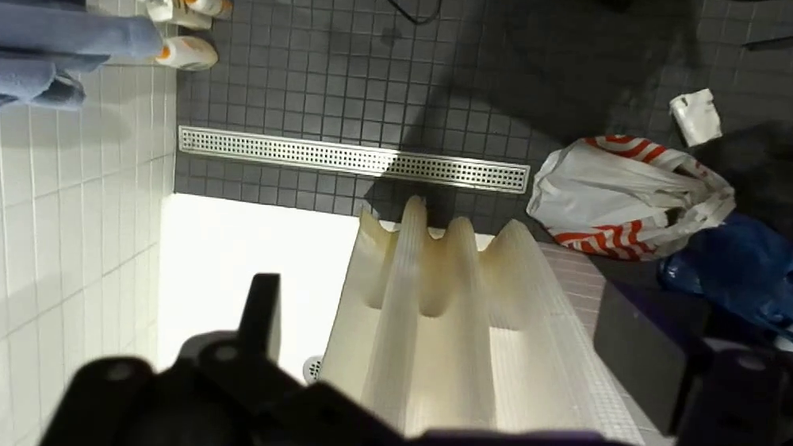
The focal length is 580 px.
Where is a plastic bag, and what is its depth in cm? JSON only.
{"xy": [625, 194], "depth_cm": 131.8}
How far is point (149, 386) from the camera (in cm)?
10.4
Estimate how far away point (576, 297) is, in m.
1.15
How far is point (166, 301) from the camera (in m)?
1.78
